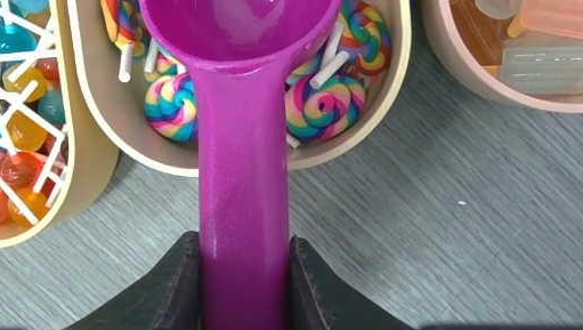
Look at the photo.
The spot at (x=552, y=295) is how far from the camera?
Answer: 7 in
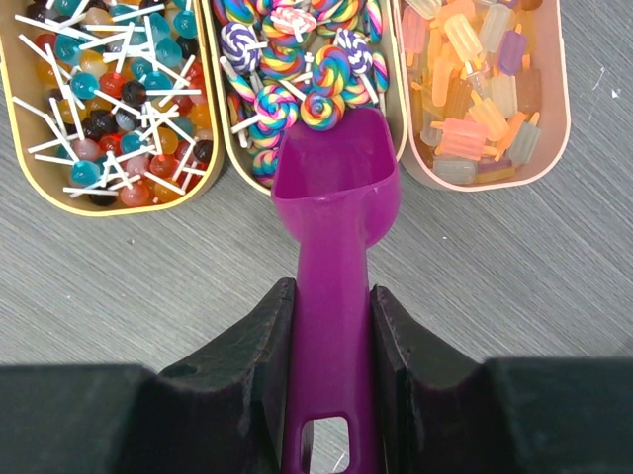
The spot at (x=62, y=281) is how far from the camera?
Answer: 11 in
